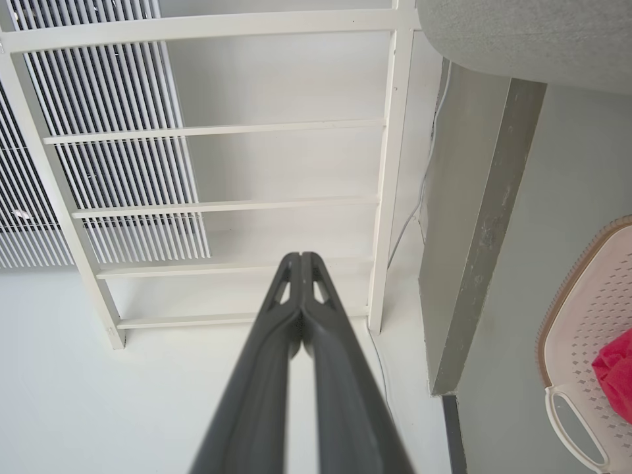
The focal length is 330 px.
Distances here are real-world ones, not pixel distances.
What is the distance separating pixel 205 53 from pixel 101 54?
0.273 meters

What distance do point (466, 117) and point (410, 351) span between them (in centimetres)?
71.5

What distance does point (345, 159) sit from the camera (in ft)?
3.441

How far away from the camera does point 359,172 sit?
3.518 feet

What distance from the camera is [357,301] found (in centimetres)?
106.9

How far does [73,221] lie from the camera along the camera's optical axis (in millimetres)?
824

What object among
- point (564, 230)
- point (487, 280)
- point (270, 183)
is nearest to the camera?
point (564, 230)

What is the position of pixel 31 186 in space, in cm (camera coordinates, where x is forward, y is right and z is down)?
(91.2, -87.6, -15.6)

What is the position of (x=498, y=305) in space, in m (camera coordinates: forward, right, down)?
(0.803, 0.439, 0.164)

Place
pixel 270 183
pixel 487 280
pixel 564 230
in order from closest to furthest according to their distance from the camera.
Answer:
1. pixel 564 230
2. pixel 487 280
3. pixel 270 183

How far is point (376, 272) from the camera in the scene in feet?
3.156

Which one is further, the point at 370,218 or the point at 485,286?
the point at 370,218

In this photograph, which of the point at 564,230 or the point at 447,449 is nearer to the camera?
the point at 564,230

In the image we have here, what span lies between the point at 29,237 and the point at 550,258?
4.832 ft

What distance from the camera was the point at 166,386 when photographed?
39.15 inches

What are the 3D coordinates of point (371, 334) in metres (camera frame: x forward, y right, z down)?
(1.063, 0.181, 0.316)

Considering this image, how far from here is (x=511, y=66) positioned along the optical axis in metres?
0.267

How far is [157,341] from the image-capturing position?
3.399 ft

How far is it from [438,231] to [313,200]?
0.376m

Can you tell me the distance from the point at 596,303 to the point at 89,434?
50.87 inches

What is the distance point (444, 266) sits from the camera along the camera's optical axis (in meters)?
0.915

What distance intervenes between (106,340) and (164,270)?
1.222 ft

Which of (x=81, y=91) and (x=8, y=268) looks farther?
(x=8, y=268)
